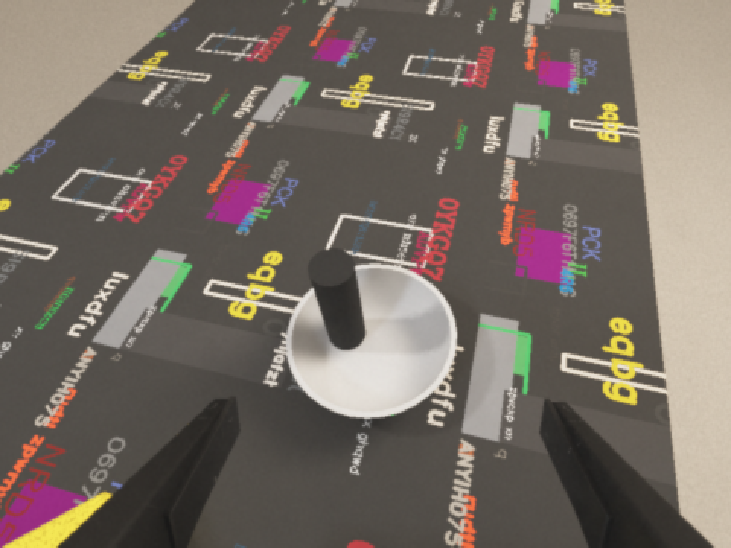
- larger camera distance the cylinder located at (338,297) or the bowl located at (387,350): bowl
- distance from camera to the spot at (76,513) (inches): 8
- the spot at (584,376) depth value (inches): 10
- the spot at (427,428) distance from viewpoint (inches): 10
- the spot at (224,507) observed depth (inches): 9
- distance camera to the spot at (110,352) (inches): 11
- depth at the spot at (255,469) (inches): 9
